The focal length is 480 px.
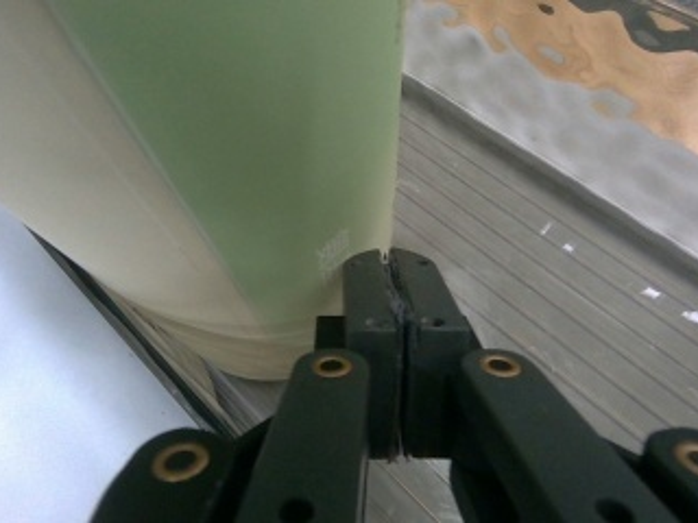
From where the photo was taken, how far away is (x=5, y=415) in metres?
0.163

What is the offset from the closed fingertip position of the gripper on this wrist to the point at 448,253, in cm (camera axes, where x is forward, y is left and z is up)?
(6.7, -3.0, 0.9)

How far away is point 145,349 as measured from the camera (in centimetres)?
17.0

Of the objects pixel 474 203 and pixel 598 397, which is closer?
pixel 598 397

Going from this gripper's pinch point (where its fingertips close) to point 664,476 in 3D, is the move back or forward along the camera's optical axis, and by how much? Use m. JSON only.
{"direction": "back", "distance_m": 0.058}

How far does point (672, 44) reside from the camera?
0.131 m

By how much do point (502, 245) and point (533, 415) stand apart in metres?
0.127

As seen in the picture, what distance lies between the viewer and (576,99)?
163mm

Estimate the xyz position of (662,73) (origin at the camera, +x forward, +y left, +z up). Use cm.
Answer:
(13.8, -9.1, 5.5)

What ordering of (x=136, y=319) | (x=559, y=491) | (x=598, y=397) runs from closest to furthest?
(x=559, y=491)
(x=598, y=397)
(x=136, y=319)

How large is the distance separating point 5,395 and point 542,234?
204 millimetres

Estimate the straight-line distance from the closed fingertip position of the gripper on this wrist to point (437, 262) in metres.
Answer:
0.071

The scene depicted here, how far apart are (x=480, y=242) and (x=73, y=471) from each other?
0.162 metres

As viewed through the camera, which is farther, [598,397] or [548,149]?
[548,149]

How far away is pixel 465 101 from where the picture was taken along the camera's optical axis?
204 mm

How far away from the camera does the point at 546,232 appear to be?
0.181 meters

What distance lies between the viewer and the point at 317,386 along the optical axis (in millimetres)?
66

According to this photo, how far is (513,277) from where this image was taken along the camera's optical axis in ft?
0.571

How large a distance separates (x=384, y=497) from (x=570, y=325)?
0.085m

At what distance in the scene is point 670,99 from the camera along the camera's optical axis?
14.1cm

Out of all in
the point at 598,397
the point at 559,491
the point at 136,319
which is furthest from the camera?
the point at 136,319

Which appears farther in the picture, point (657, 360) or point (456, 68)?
point (456, 68)

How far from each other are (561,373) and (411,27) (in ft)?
0.482

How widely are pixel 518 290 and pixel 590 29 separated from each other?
8.7 cm

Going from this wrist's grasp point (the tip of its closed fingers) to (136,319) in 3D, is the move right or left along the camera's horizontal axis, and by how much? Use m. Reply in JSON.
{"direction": "left", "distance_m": 0.087}

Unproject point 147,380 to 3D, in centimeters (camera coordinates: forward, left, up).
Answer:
(16.5, 7.1, -4.2)

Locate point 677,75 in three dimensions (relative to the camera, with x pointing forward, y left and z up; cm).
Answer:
(13.5, -9.4, 5.3)
